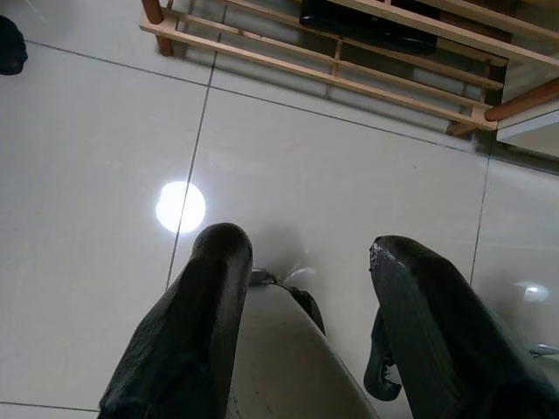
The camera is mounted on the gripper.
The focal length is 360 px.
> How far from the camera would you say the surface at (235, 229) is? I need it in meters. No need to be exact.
About 0.10m.
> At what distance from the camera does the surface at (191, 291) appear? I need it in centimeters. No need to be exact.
About 7cm.
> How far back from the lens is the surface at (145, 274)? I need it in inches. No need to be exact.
About 25in.
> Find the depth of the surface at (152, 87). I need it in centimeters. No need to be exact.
About 63cm.
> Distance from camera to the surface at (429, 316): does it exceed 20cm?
Nope.
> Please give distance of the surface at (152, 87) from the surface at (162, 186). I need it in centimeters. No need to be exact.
About 18cm.
